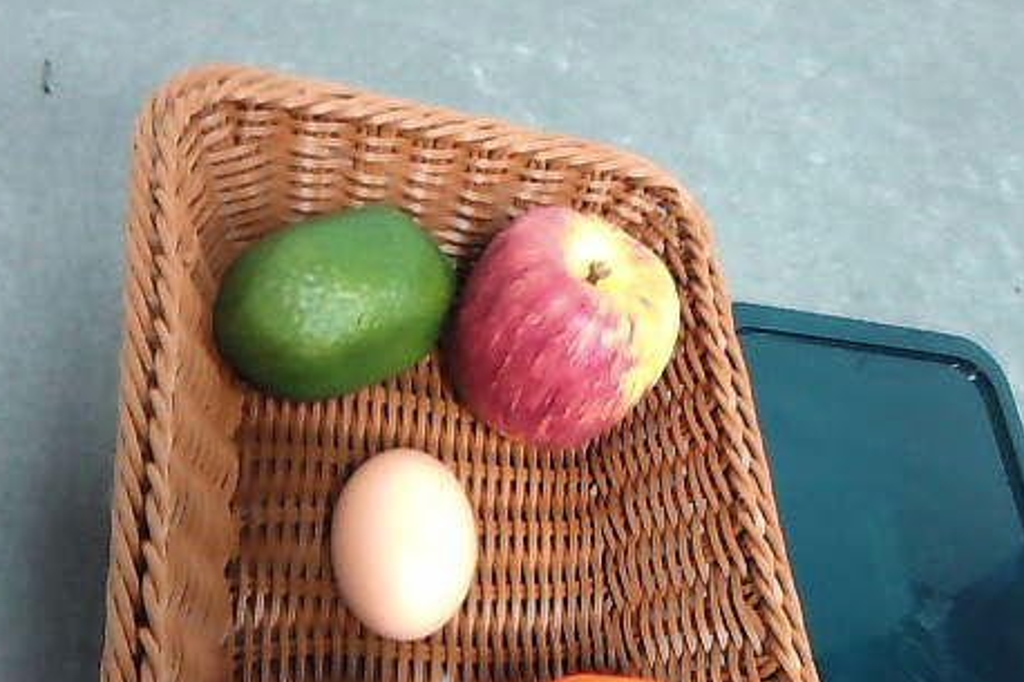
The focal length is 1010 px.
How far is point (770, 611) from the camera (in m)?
0.31
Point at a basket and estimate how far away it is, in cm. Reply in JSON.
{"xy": [629, 548], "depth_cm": 34.9}
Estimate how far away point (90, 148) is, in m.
0.37
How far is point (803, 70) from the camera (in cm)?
54.4
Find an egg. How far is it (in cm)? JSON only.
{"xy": [405, 531], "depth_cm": 29.3}
